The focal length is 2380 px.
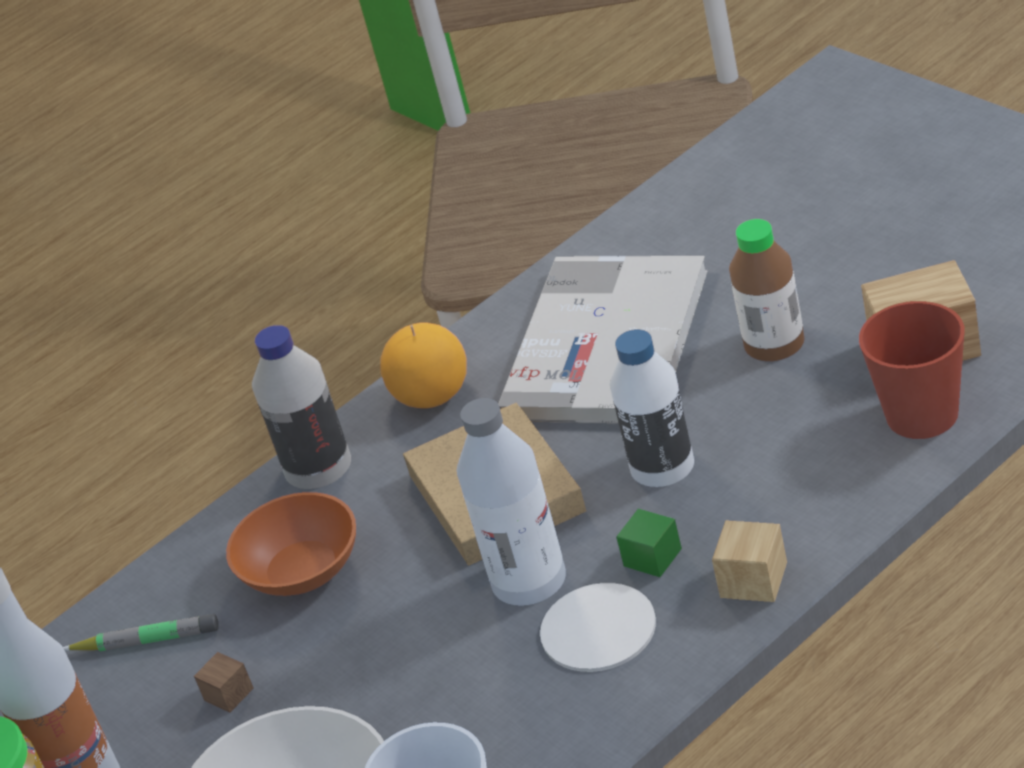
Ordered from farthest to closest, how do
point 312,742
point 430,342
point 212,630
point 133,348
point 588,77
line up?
point 588,77
point 133,348
point 430,342
point 212,630
point 312,742

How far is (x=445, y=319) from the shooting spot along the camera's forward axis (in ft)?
9.976

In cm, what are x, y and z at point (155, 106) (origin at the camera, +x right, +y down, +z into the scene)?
(-66.2, -51.5, 443.0)

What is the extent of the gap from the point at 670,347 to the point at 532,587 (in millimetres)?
296

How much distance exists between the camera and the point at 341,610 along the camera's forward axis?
6.322 ft

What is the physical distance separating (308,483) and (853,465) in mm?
466

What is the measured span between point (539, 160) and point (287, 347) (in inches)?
50.04

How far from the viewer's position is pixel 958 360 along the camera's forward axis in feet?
6.211

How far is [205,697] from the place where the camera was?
1875 mm

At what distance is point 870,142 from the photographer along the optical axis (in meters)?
2.264

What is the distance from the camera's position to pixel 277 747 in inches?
70.87

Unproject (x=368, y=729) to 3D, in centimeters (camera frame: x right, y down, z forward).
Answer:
(-10.6, 25.6, 176.6)

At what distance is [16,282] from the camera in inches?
160.62

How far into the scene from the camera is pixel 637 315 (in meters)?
2.109

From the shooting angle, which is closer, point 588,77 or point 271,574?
point 271,574

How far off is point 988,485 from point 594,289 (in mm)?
1220

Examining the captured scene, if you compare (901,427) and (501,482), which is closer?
(501,482)
